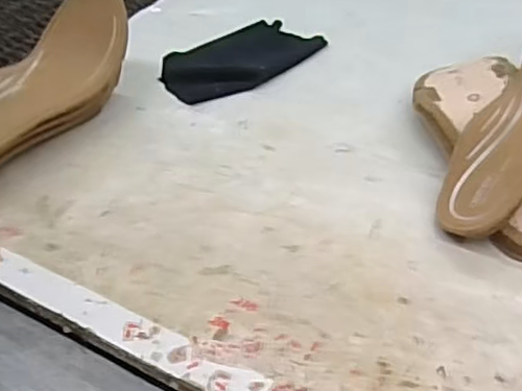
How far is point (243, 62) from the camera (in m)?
0.692
